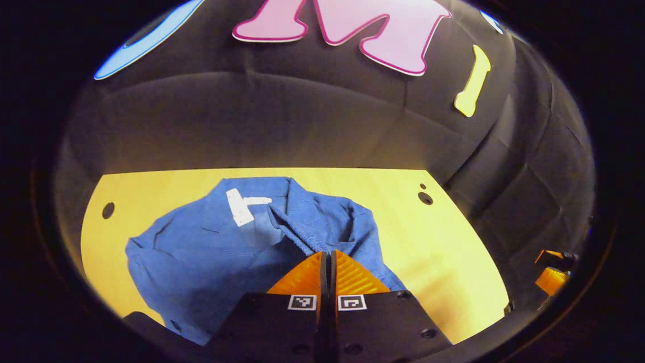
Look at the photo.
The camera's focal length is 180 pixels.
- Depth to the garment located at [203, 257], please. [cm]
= 22.3
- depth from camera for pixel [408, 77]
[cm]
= 27.1
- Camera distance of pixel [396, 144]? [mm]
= 427
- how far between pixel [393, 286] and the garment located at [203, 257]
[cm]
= 31.4
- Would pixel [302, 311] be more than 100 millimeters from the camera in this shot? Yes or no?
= no
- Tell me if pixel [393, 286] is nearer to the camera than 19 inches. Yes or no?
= yes
